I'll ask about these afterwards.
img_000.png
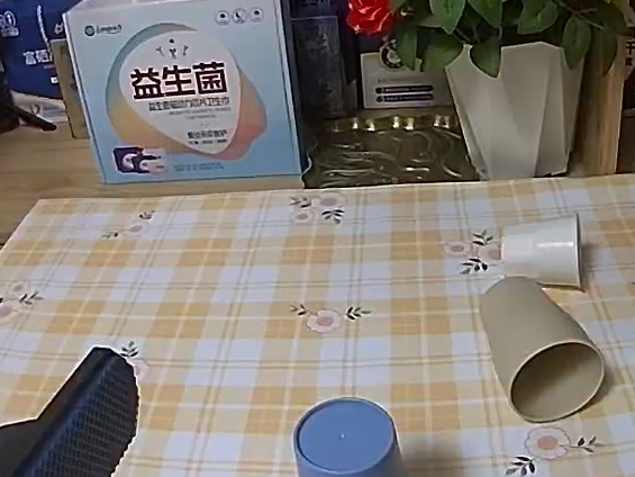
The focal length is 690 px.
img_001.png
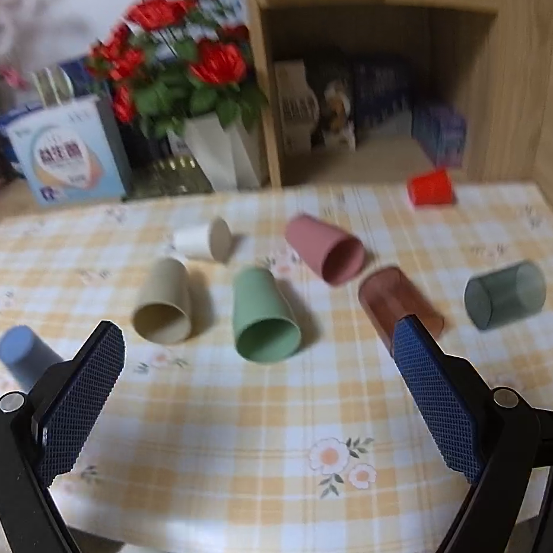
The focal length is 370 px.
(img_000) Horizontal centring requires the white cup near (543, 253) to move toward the left.
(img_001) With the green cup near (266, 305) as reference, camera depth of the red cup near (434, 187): farther.
